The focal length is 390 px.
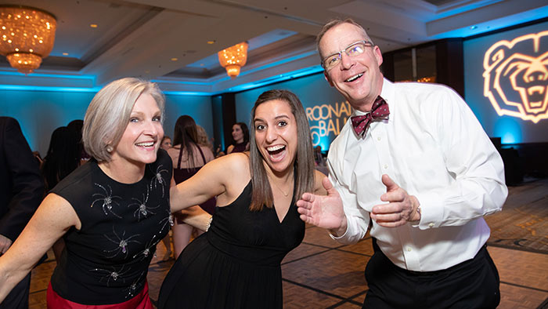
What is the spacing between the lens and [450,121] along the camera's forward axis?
4.70 ft

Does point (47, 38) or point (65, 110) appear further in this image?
point (65, 110)

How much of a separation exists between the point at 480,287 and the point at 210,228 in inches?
48.0

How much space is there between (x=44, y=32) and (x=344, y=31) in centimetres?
778

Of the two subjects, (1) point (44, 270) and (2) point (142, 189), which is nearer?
(2) point (142, 189)

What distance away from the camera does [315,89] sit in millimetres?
12945

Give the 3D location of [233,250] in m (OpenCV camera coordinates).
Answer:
(-0.19, 0.45, 1.82)

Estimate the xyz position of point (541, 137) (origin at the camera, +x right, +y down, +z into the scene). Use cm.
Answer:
(585, -37, 843)

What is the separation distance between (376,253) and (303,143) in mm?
626

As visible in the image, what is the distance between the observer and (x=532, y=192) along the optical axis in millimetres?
7227

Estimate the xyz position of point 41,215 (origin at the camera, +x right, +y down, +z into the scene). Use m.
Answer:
(-0.81, 0.21, 1.35)

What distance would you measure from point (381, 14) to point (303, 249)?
5.37 m

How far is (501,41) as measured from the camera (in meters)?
8.77

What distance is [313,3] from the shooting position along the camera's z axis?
6543 millimetres

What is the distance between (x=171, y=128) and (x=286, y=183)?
46.7 feet

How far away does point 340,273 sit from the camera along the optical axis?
3580mm

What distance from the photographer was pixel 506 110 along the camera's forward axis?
346 inches

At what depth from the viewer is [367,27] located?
788cm

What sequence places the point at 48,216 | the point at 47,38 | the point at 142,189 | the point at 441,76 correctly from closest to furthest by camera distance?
the point at 48,216, the point at 142,189, the point at 47,38, the point at 441,76

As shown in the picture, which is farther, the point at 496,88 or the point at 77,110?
the point at 77,110

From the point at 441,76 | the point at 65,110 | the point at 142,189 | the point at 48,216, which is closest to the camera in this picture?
the point at 48,216

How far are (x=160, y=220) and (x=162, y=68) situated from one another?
413 inches

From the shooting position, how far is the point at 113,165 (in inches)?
59.8
